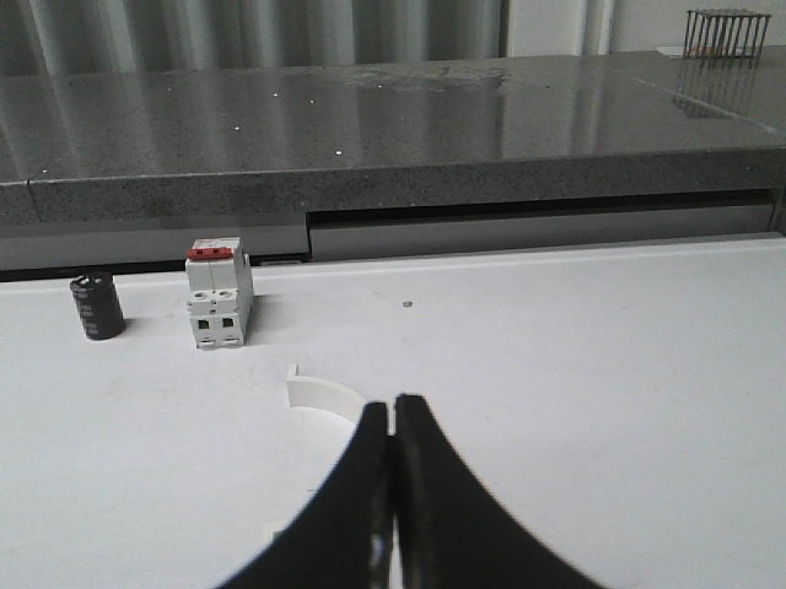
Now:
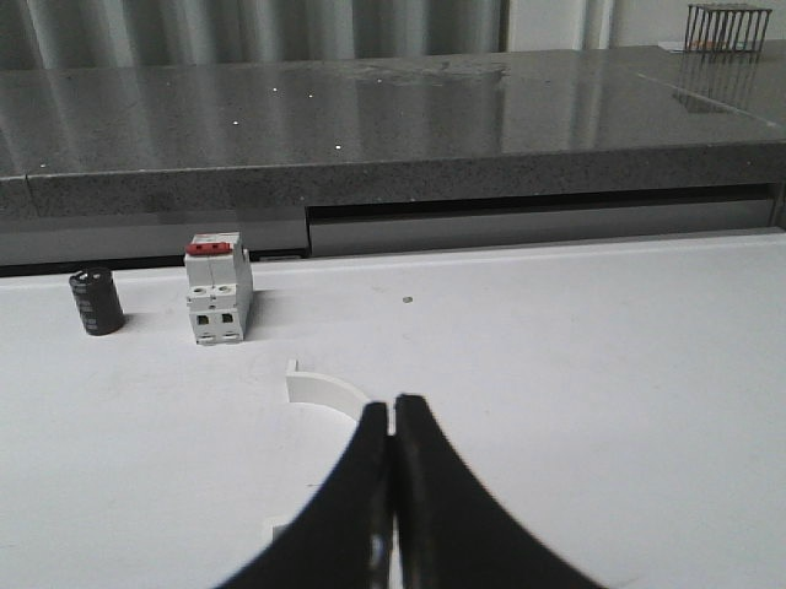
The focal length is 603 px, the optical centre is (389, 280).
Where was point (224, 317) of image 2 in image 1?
[224, 321]
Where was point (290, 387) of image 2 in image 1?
[290, 391]
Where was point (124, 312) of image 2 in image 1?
[125, 316]
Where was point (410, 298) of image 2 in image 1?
[410, 303]
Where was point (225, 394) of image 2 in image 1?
[225, 399]
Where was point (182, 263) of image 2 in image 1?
[183, 268]
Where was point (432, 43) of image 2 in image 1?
[432, 49]
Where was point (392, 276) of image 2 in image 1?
[392, 281]
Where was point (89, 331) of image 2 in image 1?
[89, 336]
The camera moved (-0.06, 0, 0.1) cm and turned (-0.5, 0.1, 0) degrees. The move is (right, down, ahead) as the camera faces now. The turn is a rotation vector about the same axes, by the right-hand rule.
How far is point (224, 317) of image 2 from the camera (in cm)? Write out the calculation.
Same point in image 1: (224, 321)
Lens distortion: small
With the camera's turn undone = (224, 321) rotated by (0.5, -0.1, 0) degrees = (223, 316)
Disparity in x = 223 − 224 = -1 px, too small to triangulate
Estimated depth ≈ 44.3 cm
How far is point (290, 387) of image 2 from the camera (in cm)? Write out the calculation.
Same point in image 1: (290, 391)
Lens distortion: small
With the camera's turn undone = (290, 391) rotated by (0.5, -0.1, 0) degrees = (289, 386)
Disparity in x = 289 − 290 = -1 px, too small to triangulate
Estimated depth ≈ 39.3 cm
